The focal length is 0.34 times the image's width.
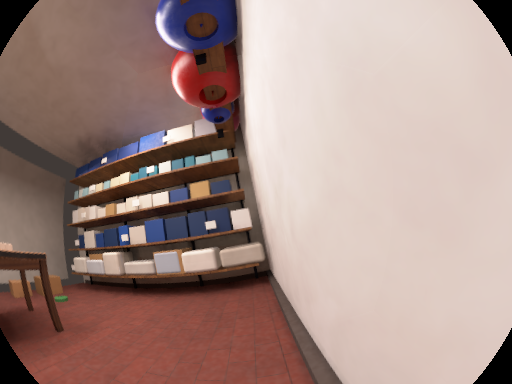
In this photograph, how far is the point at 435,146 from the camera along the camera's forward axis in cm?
10.8

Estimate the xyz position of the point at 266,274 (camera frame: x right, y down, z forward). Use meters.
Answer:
(0.176, 1.379, 2.696)

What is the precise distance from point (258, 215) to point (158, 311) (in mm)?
2133

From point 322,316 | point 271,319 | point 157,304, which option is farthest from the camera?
point 157,304

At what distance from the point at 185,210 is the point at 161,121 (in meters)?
1.80

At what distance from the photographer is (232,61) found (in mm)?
1558

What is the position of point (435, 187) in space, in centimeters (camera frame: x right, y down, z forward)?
(19.4, -0.5, 11.7)

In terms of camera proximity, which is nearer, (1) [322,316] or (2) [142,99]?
(1) [322,316]

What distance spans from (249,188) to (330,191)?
2.70 metres

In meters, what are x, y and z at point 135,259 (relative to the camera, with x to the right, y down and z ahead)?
(-2.347, 1.315, 2.663)

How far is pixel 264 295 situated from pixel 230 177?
6.730ft

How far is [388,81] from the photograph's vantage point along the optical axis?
0.14 m

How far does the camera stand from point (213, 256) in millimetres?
2147

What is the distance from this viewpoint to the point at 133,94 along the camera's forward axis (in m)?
2.00

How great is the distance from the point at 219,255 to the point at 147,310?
130.6cm

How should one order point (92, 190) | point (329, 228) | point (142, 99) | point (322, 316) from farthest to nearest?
point (92, 190) → point (142, 99) → point (322, 316) → point (329, 228)

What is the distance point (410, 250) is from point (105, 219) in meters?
3.65

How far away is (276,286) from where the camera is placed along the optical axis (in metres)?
1.77

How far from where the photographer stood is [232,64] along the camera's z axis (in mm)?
1579

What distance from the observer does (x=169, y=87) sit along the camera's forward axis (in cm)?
216.7

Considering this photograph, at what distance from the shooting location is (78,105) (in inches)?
61.36

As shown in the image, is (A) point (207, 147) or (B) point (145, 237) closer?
(B) point (145, 237)

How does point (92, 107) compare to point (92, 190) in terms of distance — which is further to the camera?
point (92, 190)
